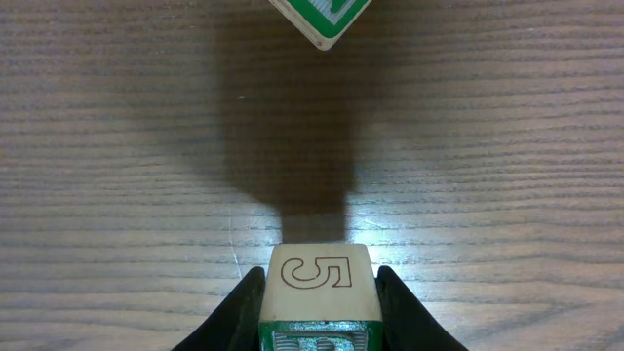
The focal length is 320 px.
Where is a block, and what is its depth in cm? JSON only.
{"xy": [322, 310], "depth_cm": 7.4}
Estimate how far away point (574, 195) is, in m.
0.123
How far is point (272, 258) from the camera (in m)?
0.094
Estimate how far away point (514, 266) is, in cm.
13.2
